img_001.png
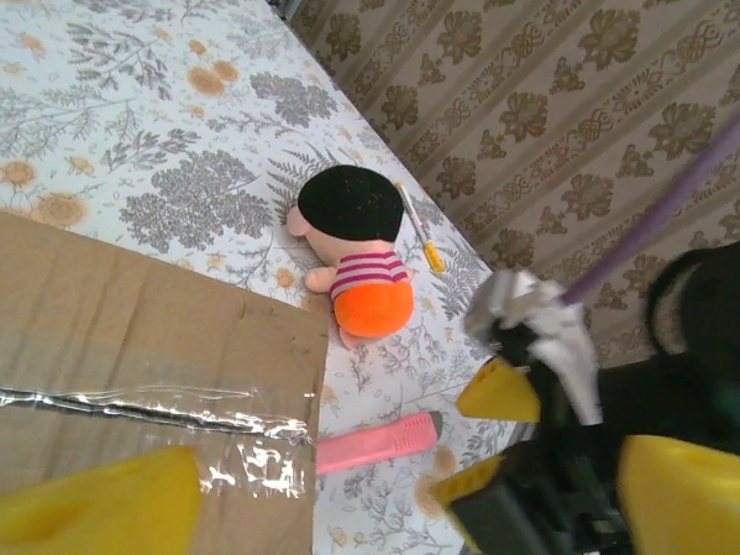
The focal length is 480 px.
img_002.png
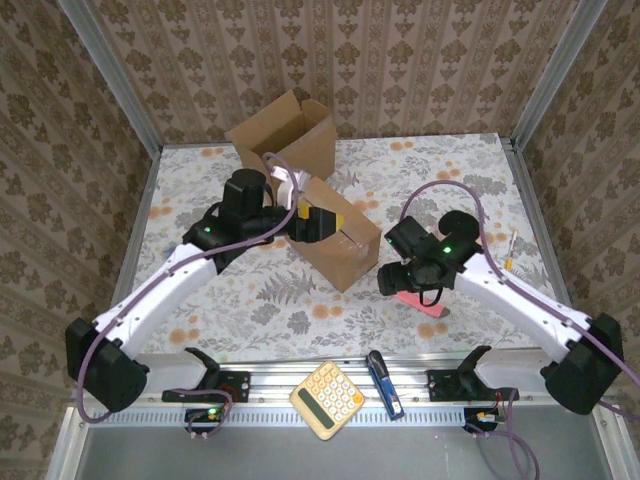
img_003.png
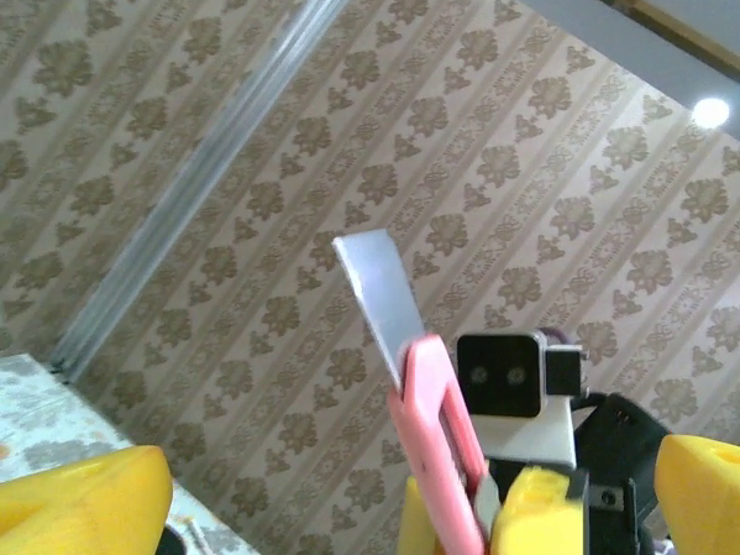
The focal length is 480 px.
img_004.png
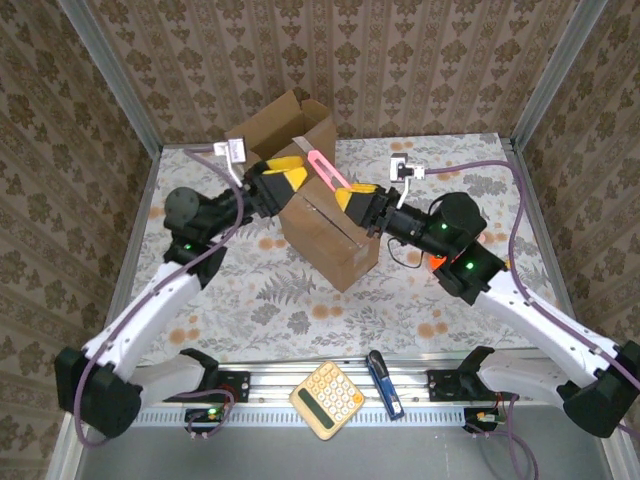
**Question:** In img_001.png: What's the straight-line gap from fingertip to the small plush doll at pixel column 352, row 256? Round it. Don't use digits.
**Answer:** thirty-eight centimetres

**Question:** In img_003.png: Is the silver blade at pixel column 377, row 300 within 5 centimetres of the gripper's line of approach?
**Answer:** yes

